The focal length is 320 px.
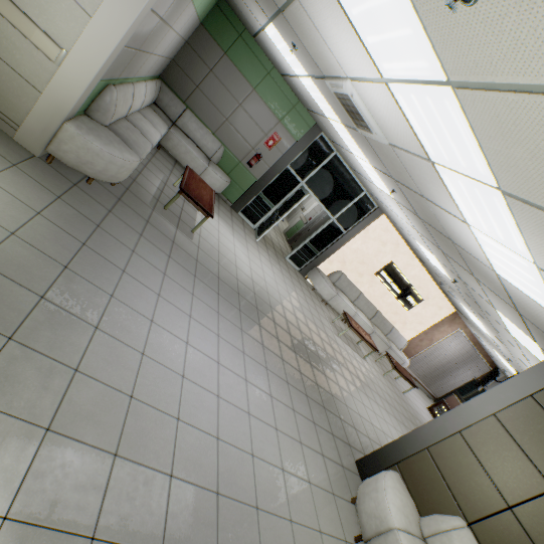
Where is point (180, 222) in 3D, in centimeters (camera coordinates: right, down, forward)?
(-171, -90, 594)

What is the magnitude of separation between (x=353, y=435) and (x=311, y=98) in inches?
262

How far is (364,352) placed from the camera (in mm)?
11036

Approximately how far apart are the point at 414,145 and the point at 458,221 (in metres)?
1.29

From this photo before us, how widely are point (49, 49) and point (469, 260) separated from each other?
242 inches

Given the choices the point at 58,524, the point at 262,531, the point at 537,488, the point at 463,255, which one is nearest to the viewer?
the point at 58,524

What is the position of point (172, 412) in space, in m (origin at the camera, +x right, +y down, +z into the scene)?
(-0.92, 1.30, 2.88)

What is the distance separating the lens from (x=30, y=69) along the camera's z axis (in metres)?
3.42

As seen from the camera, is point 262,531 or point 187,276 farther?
point 187,276

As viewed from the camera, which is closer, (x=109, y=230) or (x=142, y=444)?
(x=142, y=444)

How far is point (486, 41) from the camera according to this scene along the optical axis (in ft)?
5.55

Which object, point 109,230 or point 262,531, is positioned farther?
point 109,230

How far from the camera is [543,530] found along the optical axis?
3.42 meters

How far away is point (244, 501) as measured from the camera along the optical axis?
2.87 meters

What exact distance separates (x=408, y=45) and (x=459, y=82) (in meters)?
0.46

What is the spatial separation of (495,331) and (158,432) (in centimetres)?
855

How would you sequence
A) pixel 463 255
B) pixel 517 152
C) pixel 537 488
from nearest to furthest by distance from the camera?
pixel 517 152 < pixel 537 488 < pixel 463 255

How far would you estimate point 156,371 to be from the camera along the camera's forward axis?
10.0 feet

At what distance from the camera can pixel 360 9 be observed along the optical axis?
2.52m

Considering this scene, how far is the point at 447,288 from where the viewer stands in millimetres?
10072

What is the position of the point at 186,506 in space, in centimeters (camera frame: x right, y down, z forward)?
(-66, 181, 239)

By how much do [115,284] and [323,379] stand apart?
14.8 ft

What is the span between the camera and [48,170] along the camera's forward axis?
151 inches
